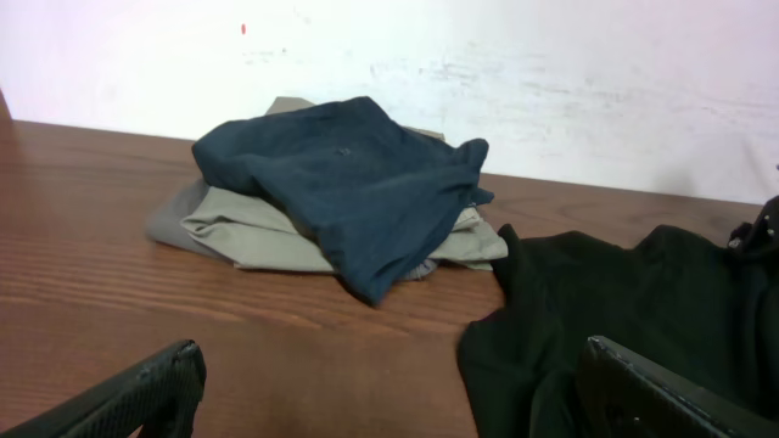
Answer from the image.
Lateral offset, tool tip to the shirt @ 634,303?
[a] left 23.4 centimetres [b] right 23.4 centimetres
[b] right 23.4 centimetres
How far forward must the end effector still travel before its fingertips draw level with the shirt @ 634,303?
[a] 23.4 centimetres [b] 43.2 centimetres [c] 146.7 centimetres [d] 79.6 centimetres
[a] 23.4 centimetres
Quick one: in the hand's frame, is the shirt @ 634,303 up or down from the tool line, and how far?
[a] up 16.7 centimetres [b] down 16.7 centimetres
[b] down 16.7 centimetres
